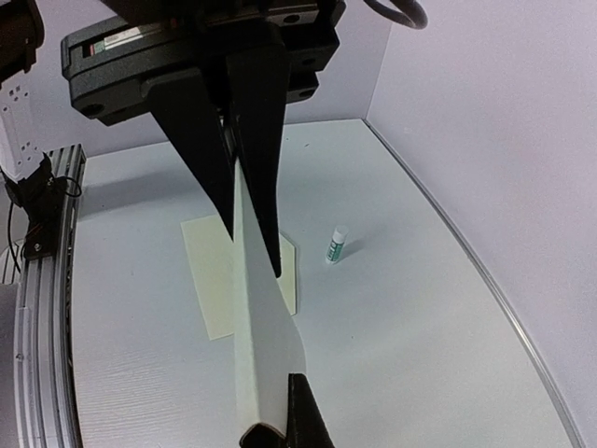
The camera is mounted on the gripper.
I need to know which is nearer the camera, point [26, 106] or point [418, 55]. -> point [26, 106]
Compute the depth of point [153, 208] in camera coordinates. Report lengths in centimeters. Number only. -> 55.3
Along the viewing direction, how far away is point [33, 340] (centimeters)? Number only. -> 35.0
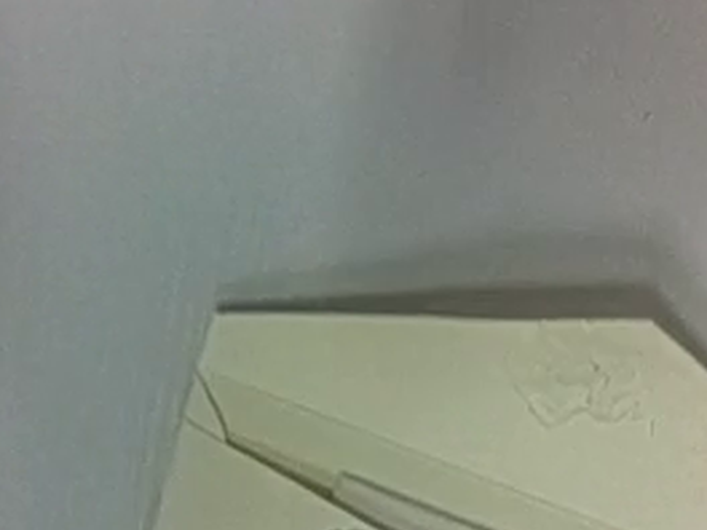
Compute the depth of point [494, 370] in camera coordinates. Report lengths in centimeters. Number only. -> 24.2
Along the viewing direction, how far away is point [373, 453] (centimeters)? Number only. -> 25.2
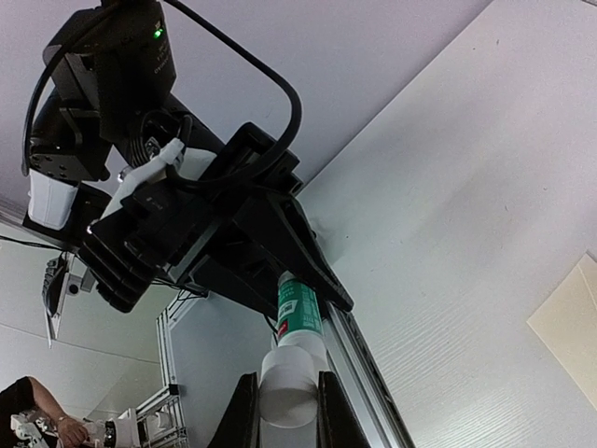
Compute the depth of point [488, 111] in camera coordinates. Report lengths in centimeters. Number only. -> 41.8
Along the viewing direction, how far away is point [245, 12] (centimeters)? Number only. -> 40.8
